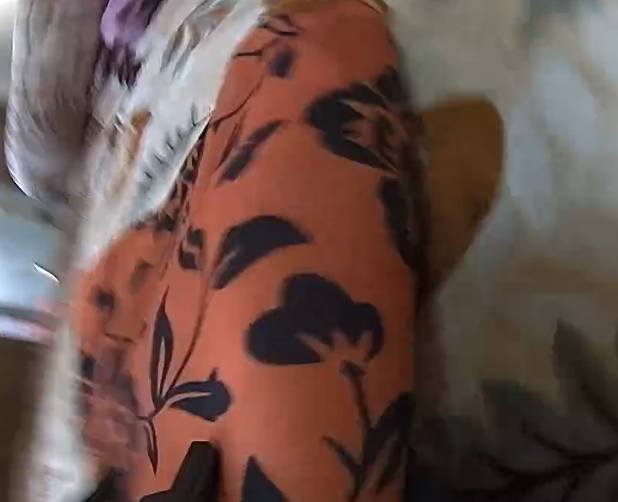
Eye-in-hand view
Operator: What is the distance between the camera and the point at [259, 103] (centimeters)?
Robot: Approximately 14.7 centimeters.
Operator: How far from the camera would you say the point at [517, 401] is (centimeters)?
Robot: About 10.3 centimeters.
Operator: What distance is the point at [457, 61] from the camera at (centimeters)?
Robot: About 15.7 centimeters from the camera.
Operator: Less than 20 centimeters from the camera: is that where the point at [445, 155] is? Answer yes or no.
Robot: yes
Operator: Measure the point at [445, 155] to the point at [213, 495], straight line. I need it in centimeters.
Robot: 12.2 centimeters
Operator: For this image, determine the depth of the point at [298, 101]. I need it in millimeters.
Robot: Approximately 140 millimeters.
